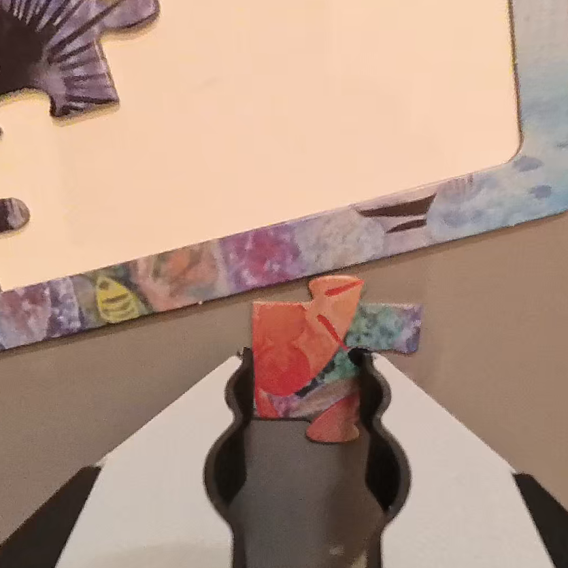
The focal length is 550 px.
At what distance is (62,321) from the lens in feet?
0.503

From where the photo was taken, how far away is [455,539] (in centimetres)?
7.2

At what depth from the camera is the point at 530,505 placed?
0.257 feet

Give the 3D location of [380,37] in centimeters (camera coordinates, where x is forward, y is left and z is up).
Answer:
(14.3, -2.3, 5.4)

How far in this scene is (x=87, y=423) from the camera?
158mm

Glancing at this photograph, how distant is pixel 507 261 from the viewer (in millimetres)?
148

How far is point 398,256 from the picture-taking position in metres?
0.149

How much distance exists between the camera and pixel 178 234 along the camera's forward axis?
0.150 metres

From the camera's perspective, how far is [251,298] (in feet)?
0.505

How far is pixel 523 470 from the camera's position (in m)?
0.154
